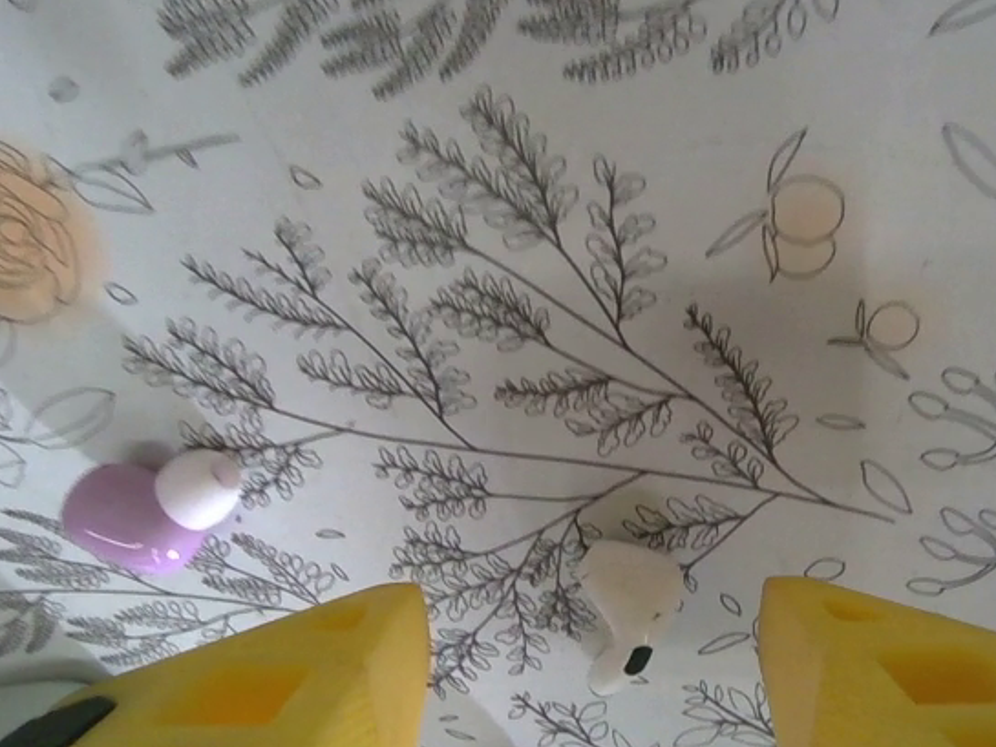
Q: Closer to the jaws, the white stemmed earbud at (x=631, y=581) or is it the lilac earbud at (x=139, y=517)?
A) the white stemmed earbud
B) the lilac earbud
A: A) the white stemmed earbud
